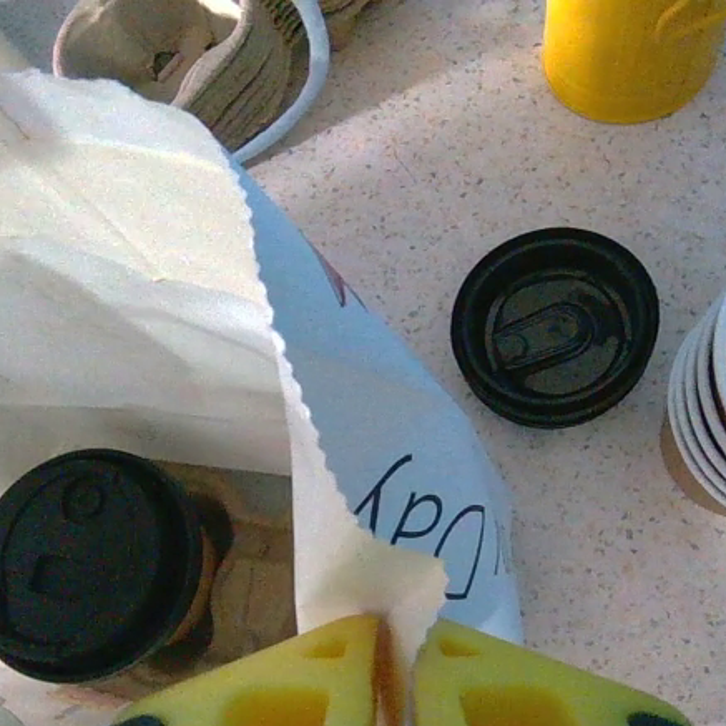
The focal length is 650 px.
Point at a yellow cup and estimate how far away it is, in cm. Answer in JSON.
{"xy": [628, 62], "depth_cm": 30.7}
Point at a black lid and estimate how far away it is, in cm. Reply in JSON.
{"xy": [557, 308], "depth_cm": 30.7}
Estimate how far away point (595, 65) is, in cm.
31.7
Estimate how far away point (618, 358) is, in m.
0.282
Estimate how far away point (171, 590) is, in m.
0.246
